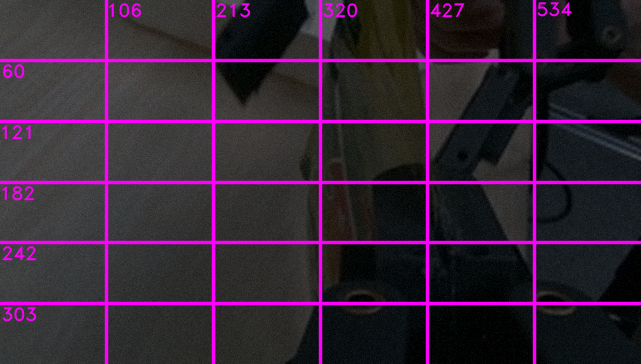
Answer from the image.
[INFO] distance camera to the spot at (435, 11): 23 centimeters
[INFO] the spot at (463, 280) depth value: 8 centimeters
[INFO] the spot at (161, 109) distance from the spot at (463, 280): 31 centimeters
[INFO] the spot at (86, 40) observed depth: 38 centimeters
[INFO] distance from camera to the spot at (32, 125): 33 centimeters
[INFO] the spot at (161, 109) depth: 36 centimeters
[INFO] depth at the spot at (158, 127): 35 centimeters
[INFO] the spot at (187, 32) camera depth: 39 centimeters
